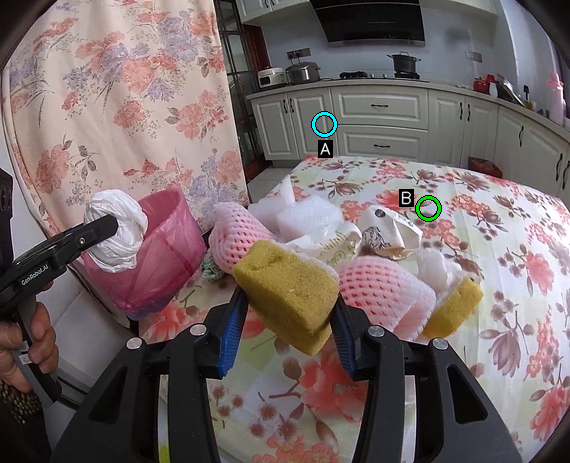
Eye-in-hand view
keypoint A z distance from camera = 160.9 cm
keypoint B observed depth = 31.2 cm
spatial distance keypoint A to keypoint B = 155.5 cm
